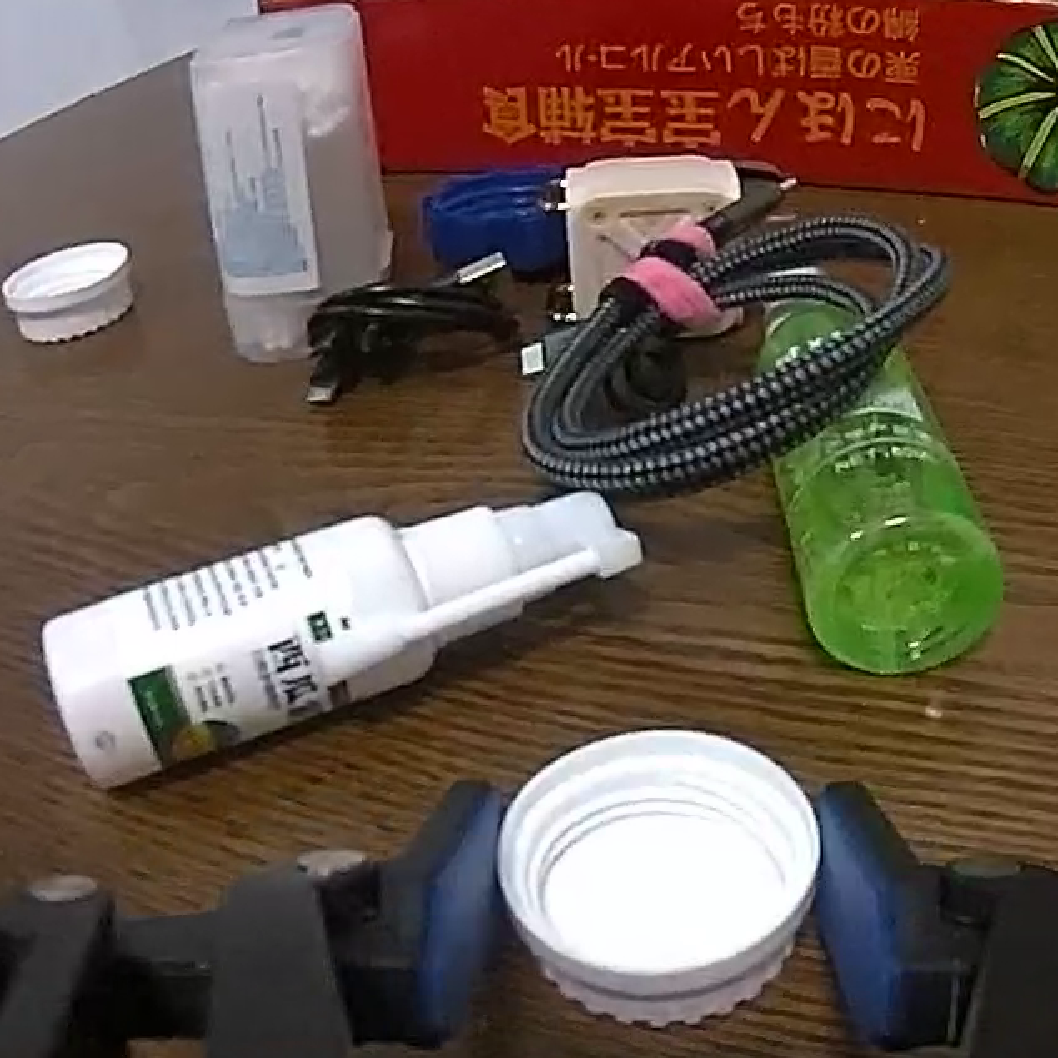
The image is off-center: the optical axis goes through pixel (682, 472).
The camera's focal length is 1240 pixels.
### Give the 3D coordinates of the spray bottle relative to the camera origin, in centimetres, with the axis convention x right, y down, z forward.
-5.4, 1.6, 18.4

